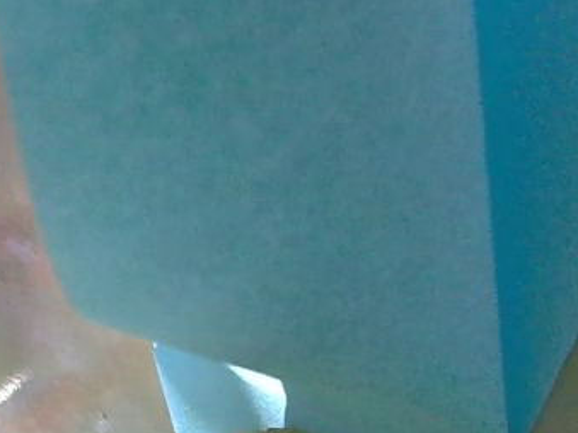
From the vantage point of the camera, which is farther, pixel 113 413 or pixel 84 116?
pixel 113 413

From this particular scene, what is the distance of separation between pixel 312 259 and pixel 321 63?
0.075 feet

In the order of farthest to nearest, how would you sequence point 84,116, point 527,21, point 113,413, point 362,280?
1. point 113,413
2. point 84,116
3. point 362,280
4. point 527,21

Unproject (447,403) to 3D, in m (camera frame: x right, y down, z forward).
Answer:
(0.016, 0.019, 0.070)

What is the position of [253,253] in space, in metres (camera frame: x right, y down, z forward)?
(-0.005, 0.004, 0.083)

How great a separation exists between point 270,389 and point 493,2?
0.059m

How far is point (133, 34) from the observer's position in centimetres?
8.4

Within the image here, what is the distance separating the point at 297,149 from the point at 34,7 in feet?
0.183

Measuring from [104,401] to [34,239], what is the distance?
0.037m

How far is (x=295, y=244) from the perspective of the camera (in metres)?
0.077

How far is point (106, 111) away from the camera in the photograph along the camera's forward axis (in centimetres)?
9.5

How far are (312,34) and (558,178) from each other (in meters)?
0.026

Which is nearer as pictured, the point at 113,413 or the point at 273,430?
the point at 273,430

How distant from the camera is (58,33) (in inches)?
3.83

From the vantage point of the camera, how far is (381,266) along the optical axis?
6.9 cm

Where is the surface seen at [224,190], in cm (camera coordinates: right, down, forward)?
(-0.8, -0.3, 8.2)

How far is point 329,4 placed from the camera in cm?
6.1

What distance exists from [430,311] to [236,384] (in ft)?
0.129

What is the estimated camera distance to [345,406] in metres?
0.081

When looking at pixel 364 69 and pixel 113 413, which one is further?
pixel 113 413

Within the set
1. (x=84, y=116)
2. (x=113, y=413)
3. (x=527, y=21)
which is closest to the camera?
(x=527, y=21)

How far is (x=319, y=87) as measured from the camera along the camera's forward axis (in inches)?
2.58

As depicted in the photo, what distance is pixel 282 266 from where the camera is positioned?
80mm
